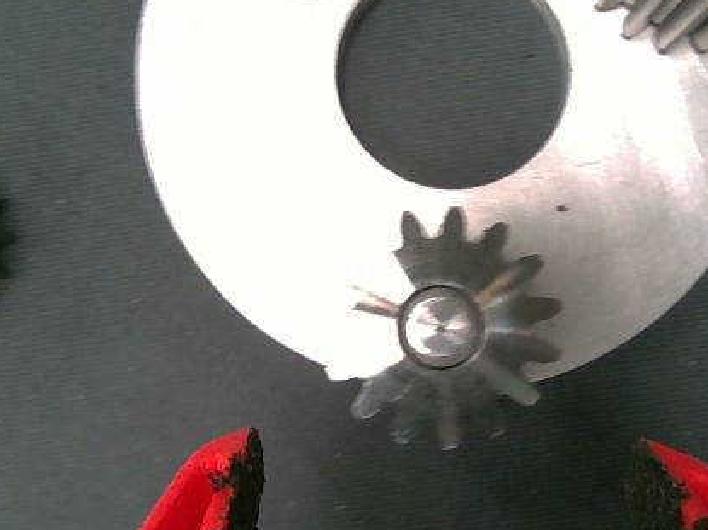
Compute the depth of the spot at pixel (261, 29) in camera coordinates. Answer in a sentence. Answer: It's about 0.149 meters away.
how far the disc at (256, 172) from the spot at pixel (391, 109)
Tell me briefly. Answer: Around 0.033 meters.
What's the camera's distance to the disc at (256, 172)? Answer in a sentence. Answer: I'd estimate 0.149 meters.
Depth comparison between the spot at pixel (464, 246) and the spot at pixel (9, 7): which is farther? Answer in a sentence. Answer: It's the spot at pixel (9, 7).
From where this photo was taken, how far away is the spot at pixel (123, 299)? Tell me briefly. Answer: 0.156 meters or so.
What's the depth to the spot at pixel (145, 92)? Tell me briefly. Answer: 0.151 meters, roughly.
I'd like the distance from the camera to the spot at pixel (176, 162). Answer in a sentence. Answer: I'd estimate 0.150 meters.
